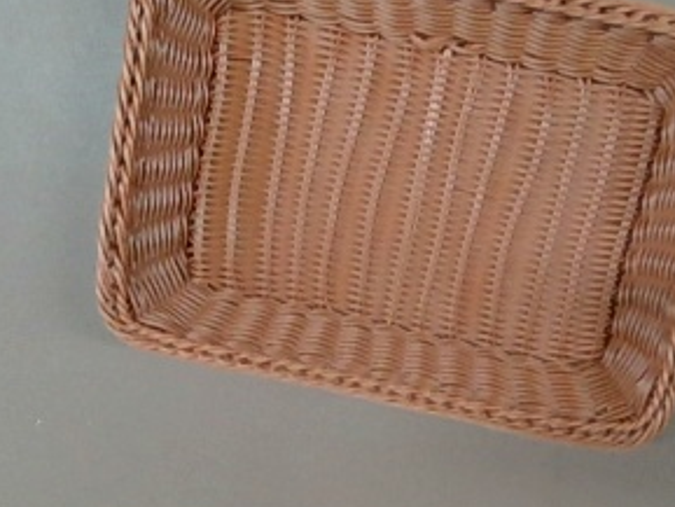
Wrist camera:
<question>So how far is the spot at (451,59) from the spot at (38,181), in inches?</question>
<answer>10.7 inches</answer>
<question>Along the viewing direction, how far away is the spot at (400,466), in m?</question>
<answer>0.590 meters</answer>
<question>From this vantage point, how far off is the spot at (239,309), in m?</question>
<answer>0.577 meters</answer>
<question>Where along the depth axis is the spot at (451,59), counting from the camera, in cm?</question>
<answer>56.1 centimeters</answer>
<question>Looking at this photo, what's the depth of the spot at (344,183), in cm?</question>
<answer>57.6 centimeters</answer>
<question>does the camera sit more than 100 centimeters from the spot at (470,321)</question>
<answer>No</answer>
